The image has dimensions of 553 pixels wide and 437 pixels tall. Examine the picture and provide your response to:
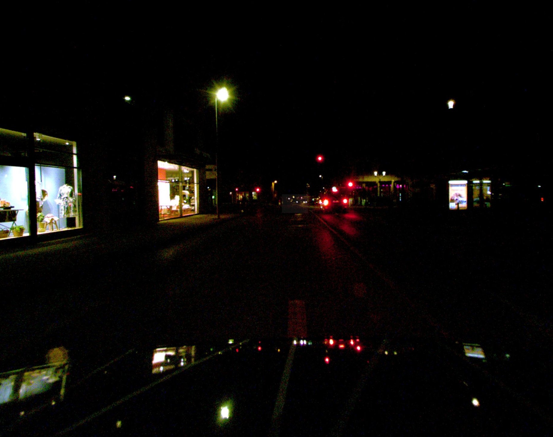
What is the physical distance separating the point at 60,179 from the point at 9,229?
2.49m

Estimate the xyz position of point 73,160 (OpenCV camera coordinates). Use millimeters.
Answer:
(-7471, -2204, 10812)

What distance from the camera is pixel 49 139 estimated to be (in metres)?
9.48

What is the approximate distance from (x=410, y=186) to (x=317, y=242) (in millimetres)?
31840

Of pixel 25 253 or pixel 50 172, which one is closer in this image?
pixel 25 253

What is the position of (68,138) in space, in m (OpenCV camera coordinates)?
(-7.27, -2.86, 10.20)

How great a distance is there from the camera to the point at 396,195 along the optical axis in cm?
3632

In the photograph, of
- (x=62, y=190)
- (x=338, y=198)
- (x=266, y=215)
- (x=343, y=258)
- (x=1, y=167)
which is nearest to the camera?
(x=343, y=258)

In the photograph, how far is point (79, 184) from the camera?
10749mm

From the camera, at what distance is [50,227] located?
10.1 metres

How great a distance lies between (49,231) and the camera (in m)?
10.6

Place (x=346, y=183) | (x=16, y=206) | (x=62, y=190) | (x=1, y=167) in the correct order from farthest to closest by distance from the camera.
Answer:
1. (x=346, y=183)
2. (x=62, y=190)
3. (x=16, y=206)
4. (x=1, y=167)

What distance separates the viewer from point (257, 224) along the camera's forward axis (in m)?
16.6

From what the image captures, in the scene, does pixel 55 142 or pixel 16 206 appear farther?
pixel 55 142

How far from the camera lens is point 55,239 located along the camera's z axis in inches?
391

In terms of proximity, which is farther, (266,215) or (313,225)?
(266,215)

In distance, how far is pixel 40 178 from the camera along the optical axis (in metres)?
10.2

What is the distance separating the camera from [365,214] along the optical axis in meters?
20.3

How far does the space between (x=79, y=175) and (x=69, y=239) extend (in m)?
2.35

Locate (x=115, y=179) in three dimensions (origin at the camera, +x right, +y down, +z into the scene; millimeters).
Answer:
(-8216, -2090, 14900)

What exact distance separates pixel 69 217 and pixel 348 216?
50.9 ft

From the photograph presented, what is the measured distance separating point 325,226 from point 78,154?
35.4 feet

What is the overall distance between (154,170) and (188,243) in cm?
747
